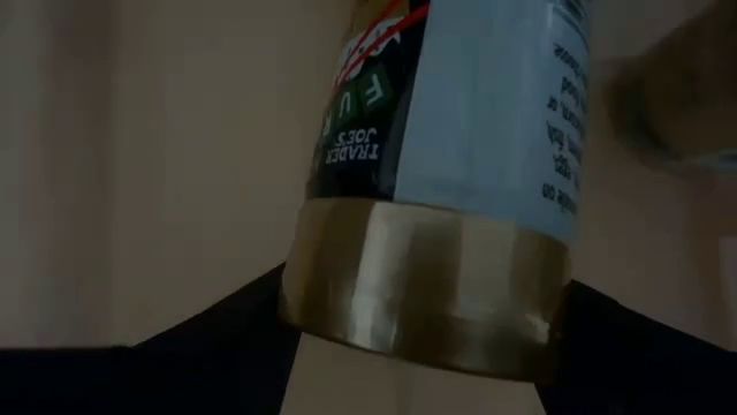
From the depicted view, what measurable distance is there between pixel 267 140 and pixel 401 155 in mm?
99

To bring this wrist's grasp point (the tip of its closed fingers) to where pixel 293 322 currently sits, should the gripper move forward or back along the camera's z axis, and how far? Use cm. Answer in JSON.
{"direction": "back", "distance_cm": 3.9}

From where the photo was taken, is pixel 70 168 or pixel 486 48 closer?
pixel 486 48

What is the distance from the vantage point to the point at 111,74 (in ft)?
0.502

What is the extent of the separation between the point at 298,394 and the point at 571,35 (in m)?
0.146

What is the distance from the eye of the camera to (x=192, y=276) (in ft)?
0.483

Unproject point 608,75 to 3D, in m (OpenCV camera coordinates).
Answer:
(0.103, -0.059, 0.160)

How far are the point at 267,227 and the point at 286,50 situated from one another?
75mm

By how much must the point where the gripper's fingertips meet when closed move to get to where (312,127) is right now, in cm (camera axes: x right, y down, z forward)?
(-3.4, -5.4, 4.4)

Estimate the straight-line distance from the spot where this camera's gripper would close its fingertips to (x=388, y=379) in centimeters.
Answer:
6.0

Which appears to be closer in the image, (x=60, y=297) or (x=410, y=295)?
(x=410, y=295)

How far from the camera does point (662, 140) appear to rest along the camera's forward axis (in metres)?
0.143

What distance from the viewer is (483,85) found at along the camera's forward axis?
0.069 metres

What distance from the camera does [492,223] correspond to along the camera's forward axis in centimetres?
6.5

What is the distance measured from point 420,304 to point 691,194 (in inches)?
6.32

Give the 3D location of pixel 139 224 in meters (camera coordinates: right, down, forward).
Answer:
(-0.093, 0.005, 0.148)

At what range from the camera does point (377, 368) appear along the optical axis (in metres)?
0.146

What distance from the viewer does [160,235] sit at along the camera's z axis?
0.148 metres

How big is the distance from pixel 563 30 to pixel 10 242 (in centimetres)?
20.2

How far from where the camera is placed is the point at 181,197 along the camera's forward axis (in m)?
0.150

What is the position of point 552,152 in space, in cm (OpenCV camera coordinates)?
(3.5, -1.1, 7.2)

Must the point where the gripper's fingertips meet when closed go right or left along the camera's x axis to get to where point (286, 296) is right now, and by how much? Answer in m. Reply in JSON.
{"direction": "left", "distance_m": 0.027}

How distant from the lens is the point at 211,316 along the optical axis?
69 millimetres

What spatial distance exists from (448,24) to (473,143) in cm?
2.4

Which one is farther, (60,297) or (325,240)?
(60,297)
